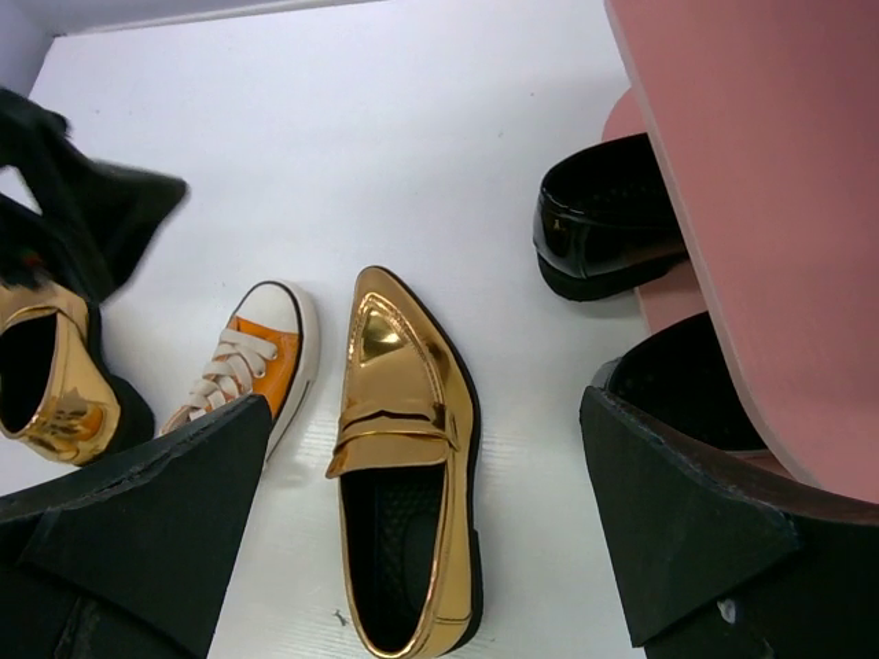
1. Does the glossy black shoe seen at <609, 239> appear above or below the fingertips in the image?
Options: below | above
above
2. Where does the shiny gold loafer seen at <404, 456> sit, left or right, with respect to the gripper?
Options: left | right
left
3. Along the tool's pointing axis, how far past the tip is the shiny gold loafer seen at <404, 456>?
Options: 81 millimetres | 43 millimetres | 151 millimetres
81 millimetres
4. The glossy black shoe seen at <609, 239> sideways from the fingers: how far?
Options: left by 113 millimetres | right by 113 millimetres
right by 113 millimetres
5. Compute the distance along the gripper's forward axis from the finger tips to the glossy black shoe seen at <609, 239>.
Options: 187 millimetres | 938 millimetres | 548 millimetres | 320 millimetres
187 millimetres
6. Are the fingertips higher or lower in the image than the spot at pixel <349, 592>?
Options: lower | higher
higher
